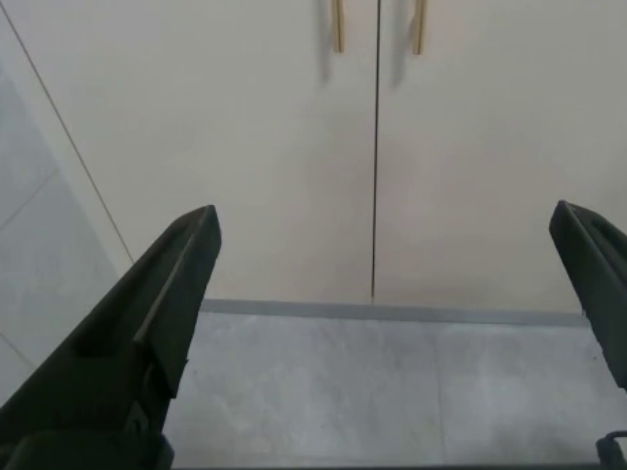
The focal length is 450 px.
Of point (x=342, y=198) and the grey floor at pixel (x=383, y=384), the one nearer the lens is point (x=342, y=198).
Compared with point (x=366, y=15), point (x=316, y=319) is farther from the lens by 45.6 centimetres.
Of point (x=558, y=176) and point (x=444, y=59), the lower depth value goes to point (x=444, y=59).
